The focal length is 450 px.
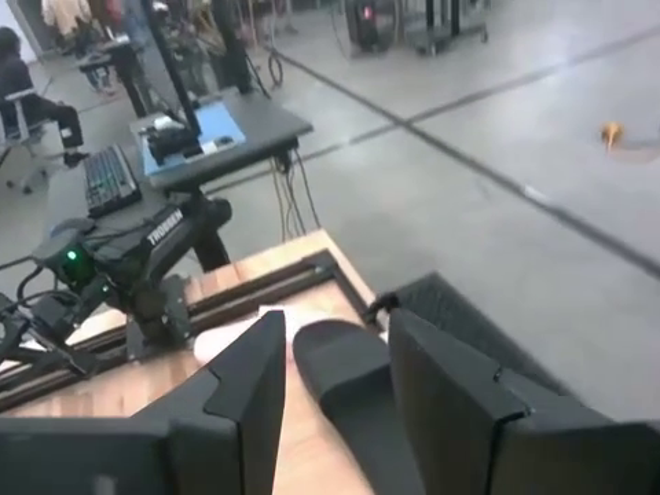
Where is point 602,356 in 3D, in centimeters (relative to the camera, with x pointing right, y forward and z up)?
(104.3, 178.5, -42.1)

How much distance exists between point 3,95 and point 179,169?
3.392 meters

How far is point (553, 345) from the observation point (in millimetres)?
1858

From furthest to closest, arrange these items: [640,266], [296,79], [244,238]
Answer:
[296,79], [244,238], [640,266]

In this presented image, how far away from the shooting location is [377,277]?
235.6 centimetres

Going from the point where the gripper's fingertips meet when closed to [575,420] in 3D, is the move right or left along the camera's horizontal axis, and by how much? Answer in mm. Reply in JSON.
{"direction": "right", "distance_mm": 30}

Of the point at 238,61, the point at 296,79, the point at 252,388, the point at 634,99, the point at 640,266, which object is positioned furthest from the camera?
the point at 296,79

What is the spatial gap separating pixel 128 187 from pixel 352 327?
35.67 inches

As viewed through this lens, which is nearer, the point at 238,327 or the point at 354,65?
the point at 238,327

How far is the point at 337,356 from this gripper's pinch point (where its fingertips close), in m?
0.403

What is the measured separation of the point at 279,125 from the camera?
126.3cm

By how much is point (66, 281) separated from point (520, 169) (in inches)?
113.21

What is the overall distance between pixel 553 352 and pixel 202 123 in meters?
1.582

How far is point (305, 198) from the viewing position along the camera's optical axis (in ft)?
10.060

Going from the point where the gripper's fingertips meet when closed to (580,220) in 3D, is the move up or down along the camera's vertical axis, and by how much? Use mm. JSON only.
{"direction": "up", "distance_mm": 160}

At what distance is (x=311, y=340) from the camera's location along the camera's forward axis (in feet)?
1.793

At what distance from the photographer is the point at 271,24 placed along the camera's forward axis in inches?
248.78

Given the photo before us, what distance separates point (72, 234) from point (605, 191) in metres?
2.779

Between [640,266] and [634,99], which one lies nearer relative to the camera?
[640,266]

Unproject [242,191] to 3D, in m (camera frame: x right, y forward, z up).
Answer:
(-0.656, 3.276, 0.413)

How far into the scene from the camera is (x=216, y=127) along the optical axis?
1.308 metres

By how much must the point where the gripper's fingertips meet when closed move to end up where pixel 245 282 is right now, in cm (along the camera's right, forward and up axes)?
(-18.3, 82.9, -5.6)

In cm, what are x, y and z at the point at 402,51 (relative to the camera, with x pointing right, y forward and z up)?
(86.0, 547.3, 237.2)

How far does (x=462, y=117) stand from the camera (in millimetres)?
3729

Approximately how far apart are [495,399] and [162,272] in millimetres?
823

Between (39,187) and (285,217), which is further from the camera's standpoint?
(39,187)

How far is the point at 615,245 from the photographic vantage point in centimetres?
226.1
